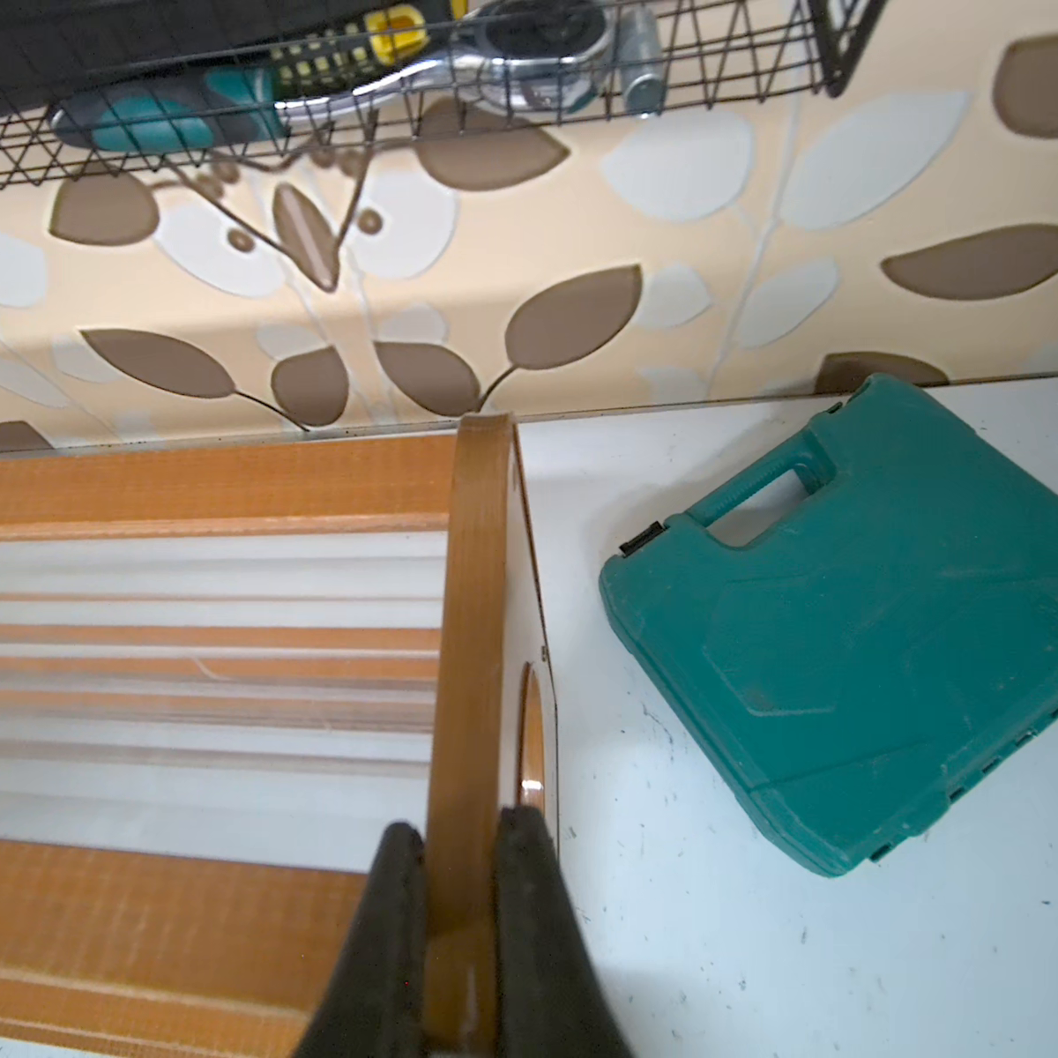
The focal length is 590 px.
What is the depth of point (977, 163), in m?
0.310
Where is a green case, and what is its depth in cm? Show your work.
Pixel: (858, 655)
Opposite edges: (698, 742), (1046, 488)
Span in the image = sqrt((1046 - 698)^2 + (742 - 488)^2) = 431 px
True span ≈ 23.9 cm
Distance from the camera = focal length * true span / span in the image = 590 * 23.9 / 431 = 32.7 cm
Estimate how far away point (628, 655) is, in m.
0.394
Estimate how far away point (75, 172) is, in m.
0.334
